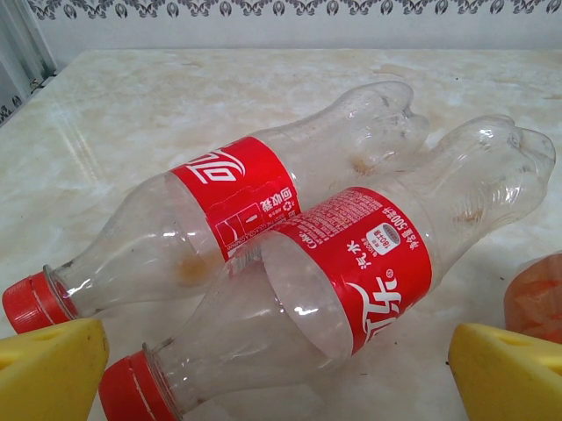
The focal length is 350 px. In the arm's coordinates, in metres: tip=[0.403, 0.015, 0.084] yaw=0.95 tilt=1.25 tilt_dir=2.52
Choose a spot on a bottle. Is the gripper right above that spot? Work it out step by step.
Bottle: at (303, 296)
Going straight down, the gripper lands at: (277, 393)
Gap right in the image ≈ 0.009 m
Gap up in the image ≈ 0.025 m
Image right, in the arm's axes = (cos(yaw), sin(yaw)) = (cos(0.95), sin(0.95)) = (0.582, 0.813)
Image up, in the arm's axes = (-sin(yaw), cos(yaw)) = (-0.813, 0.582)
Move = gap right × image right + gap up × image up = 0.009 × (0.582, 0.813) + 0.025 × (-0.813, 0.582) = (-0.015, 0.022) m
New position = tip + move = (0.403, 0.015) + (-0.015, 0.022) = (0.388, 0.037) m
Distance to move = √((-0.015)² + 0.022²) = 0.027 m
Lined up (within 0.02 m)? 0.027 ≥ 0.02, so no
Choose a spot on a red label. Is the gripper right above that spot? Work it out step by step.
Red label: at (367, 247)
Going straight down, the gripper lands at: (277, 393)
Gap right in the image ≈ 0.033 m
Gap up in the image ≈ 0.040 m
Image right, in the arm's axes = (cos(yaw), sin(yaw)) = (cos(0.95), sin(0.95)) = (0.582, 0.813)
Image up, in the arm's axes = (-sin(yaw), cos(yaw)) = (-0.813, 0.582)
Move = gap right × image right + gap up × image up = 0.033 × (0.582, 0.813) + 0.040 × (-0.813, 0.582) = (-0.013, 0.050) m
New position = tip + move = (0.403, 0.015) + (-0.013, 0.050) = (0.390, 0.065) m
Distance to move = √((-0.013)² + 0.050²) = 0.052 m
Lined up (within 0.02 m)? 0.052 ≥ 0.02, so no
